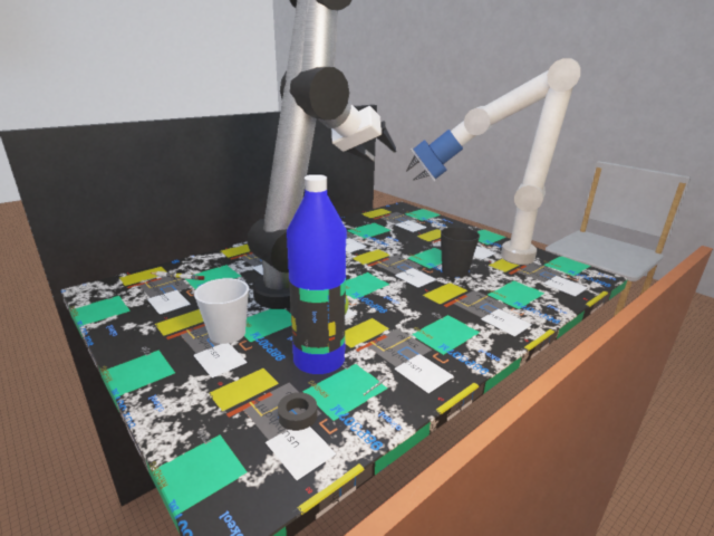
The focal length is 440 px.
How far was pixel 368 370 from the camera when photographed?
0.724 metres

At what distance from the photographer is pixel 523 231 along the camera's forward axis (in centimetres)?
107.9

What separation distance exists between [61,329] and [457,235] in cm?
221.7

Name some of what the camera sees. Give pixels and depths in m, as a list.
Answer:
- cup (223, 315): 0.745 m
- bottle (317, 280): 0.638 m

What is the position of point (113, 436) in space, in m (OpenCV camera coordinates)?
(-0.731, 0.504, 1.317)

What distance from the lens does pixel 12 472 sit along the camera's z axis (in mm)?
1528

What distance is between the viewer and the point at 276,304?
2.881ft

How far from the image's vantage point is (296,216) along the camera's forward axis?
627mm

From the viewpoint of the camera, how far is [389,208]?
1.485 m

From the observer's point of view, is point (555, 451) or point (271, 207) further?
point (271, 207)

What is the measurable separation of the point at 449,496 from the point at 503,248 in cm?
80.2

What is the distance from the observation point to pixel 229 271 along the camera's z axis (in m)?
1.034

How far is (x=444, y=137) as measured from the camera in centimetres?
110.8

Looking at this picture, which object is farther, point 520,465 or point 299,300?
point 299,300

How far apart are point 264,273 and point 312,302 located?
0.265 metres

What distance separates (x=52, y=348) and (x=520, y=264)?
2.215 metres

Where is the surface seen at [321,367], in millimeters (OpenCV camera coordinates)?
(-57, 161, 708)

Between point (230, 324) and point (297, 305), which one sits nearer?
point (297, 305)
